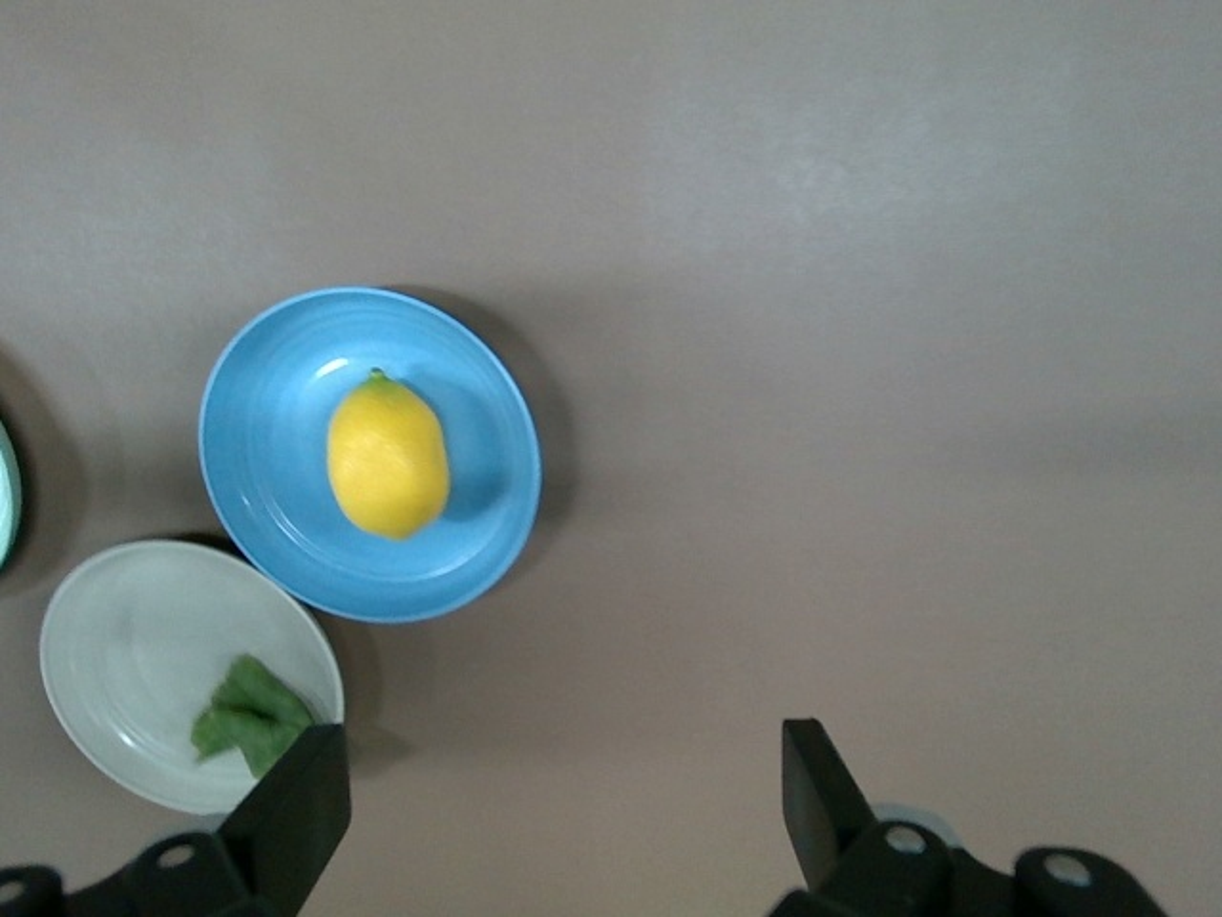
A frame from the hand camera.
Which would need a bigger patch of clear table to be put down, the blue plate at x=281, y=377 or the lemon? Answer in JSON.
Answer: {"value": "the blue plate"}
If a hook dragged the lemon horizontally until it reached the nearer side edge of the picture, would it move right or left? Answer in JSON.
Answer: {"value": "left"}
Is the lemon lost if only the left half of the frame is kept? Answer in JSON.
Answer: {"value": "no"}
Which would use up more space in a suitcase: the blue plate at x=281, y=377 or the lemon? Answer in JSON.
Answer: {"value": "the blue plate"}
